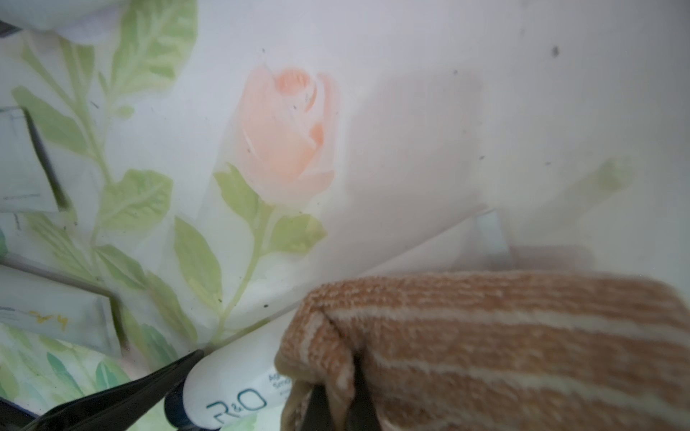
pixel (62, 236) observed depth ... 14.9cm
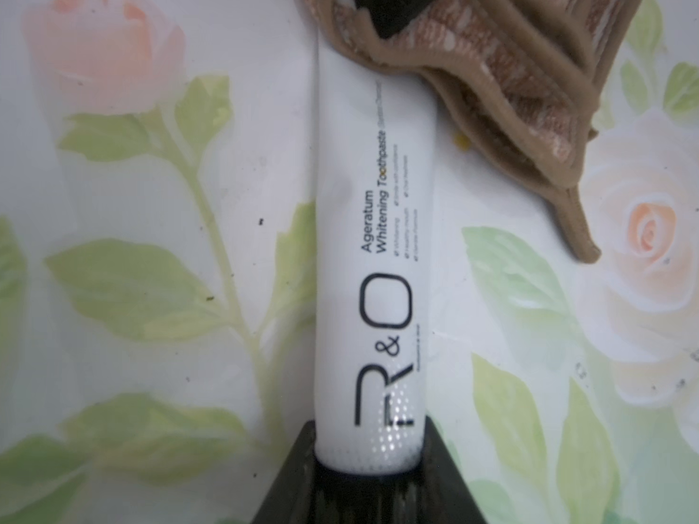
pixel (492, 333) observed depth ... 11.0cm
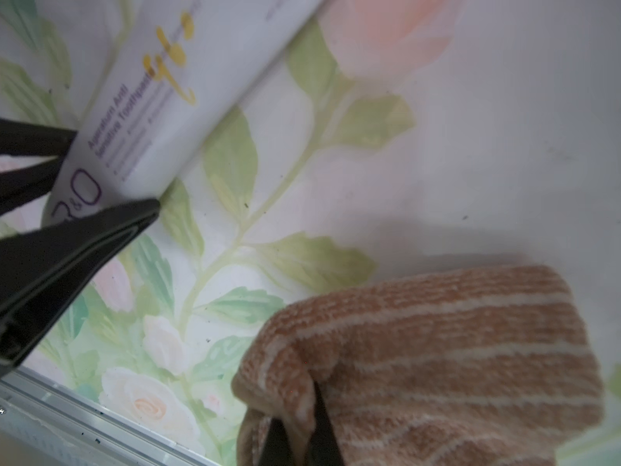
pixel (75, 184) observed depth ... 11.0cm
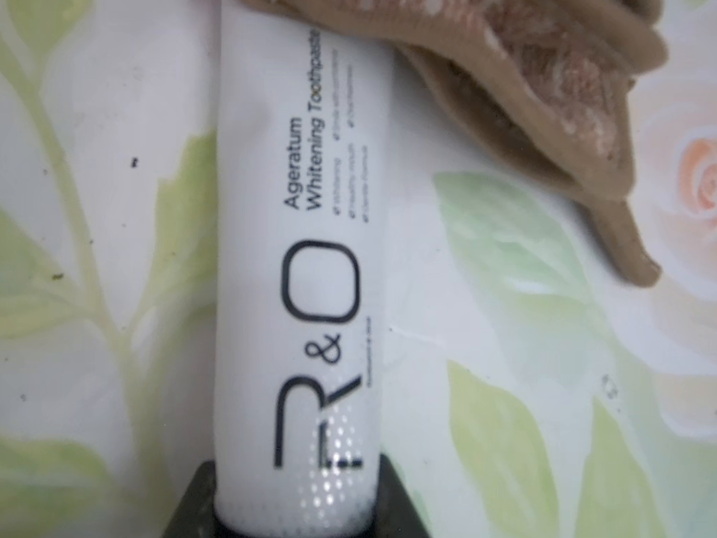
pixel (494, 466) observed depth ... 11.8cm
